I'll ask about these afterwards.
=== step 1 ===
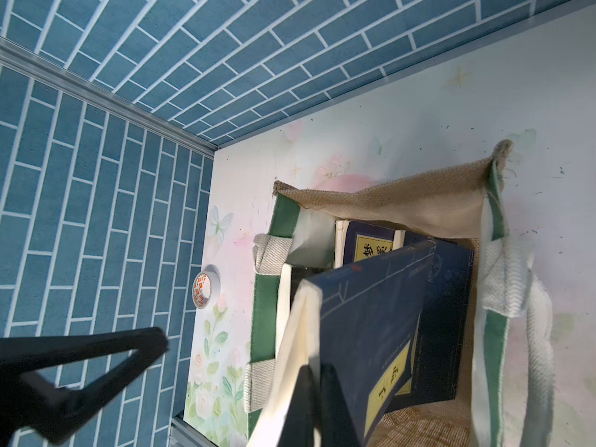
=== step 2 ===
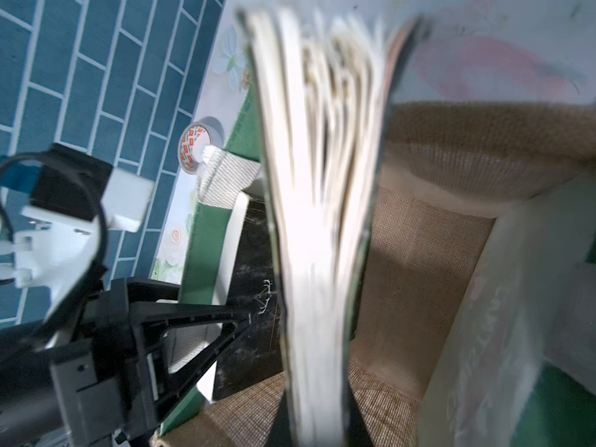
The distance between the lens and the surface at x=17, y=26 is 33.0 cm.
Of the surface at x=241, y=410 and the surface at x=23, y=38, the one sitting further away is the surface at x=23, y=38.
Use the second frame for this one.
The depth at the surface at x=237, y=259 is 17.4 cm.
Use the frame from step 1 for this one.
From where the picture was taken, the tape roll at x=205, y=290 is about 66.0 cm away.
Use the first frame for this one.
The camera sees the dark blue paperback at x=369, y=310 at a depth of 11.9 cm.
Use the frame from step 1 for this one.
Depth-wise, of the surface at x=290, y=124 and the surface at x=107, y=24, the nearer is the surface at x=107, y=24.
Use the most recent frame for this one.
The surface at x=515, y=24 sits 28.0 cm from the camera.
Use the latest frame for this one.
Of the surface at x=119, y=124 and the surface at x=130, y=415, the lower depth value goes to the surface at x=130, y=415.
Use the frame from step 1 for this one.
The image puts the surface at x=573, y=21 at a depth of 31.1 cm.
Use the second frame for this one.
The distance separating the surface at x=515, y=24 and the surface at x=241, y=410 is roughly 48.2 cm.
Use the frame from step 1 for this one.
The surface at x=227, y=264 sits 65.2 cm from the camera.
